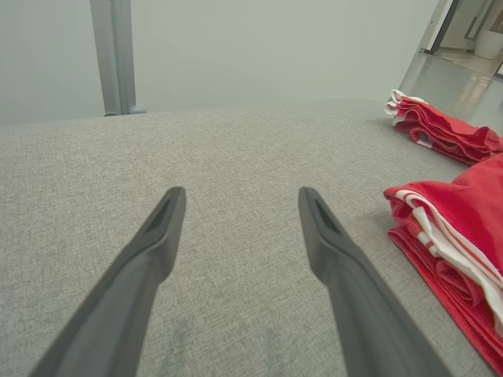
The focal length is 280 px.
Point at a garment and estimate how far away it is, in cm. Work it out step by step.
Location: (466, 142)
Edge pixels: (439, 152), (453, 118)
Size in pixels = sqrt((453 - 439)**2 + (152 - 118)**2) = 37 px
Real size ~ 4.7 cm
Distance = focal length * real size / size in pixels = 280 * 4.7 / 37 = 35.6 cm
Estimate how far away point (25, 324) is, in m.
0.134
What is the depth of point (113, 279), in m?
0.067
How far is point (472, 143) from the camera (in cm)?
34.0
